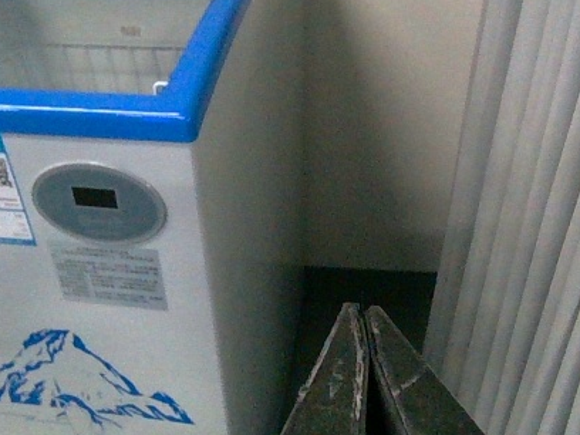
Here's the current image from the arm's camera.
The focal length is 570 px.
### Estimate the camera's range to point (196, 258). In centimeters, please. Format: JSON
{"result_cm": 48.2}

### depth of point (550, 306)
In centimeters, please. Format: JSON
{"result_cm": 65.3}

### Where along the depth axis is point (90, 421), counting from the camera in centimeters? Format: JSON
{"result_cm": 63.0}

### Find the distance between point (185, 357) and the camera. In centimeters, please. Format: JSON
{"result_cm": 55.5}

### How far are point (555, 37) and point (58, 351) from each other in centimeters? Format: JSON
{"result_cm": 60.5}

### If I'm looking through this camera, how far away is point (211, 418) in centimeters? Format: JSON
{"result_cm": 60.5}

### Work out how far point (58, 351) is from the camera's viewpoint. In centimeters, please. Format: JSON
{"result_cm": 56.9}

